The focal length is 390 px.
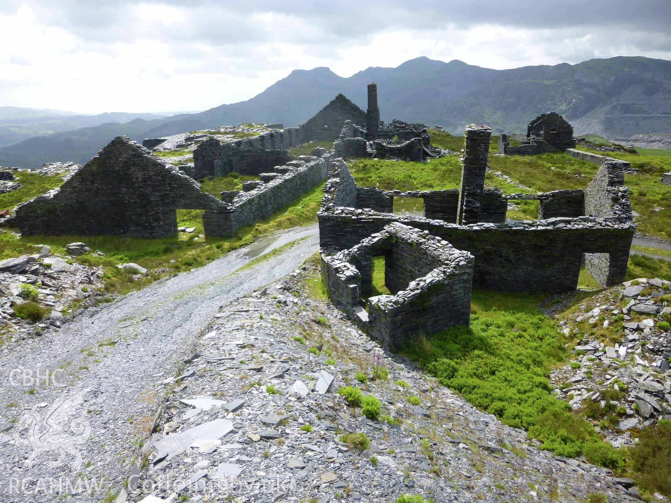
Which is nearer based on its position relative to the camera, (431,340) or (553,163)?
(431,340)

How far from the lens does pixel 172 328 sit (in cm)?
1384

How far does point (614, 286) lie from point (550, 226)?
11.0ft

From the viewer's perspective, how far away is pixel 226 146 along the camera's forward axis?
43.9m

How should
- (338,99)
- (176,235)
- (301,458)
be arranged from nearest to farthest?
(301,458)
(176,235)
(338,99)

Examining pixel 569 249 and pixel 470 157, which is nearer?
pixel 569 249

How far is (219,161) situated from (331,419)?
3927 cm

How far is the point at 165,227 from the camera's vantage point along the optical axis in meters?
25.2

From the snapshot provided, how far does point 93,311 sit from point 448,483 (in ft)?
46.0

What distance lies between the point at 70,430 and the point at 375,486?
6996 mm

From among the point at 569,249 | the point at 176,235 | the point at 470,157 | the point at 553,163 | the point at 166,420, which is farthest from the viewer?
the point at 553,163

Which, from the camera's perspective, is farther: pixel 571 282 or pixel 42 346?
pixel 571 282

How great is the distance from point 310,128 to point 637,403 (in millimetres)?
69811

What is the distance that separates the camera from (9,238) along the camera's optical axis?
24844 mm

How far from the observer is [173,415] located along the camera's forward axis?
7863mm

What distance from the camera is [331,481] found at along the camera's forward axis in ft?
20.4

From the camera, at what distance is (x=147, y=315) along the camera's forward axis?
49.0 ft

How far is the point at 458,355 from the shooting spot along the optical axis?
12086mm

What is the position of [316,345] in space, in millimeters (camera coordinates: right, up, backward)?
(-577, -2812, -11578)

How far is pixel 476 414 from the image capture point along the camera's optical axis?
9.98 m

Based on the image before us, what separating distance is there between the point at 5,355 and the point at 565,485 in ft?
49.8

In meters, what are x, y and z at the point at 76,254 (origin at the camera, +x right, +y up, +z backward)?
(-13.47, -0.15, -20.27)

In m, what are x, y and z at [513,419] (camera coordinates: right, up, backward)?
(4.47, -4.23, -9.78)
